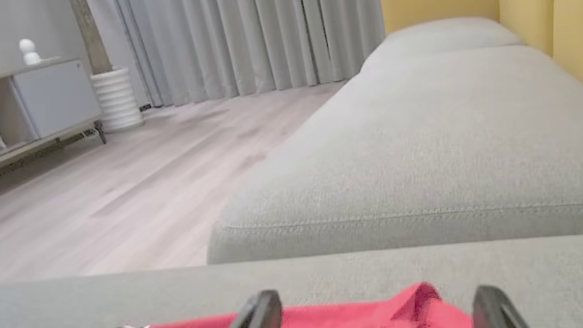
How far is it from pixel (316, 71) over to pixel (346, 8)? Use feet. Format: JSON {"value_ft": 1.5}
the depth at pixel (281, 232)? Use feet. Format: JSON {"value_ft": 1.8}
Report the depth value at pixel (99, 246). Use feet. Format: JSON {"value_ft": 5.1}
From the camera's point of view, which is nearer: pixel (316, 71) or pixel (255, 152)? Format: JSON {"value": "pixel (255, 152)"}
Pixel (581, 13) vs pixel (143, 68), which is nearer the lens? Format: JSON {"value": "pixel (581, 13)"}
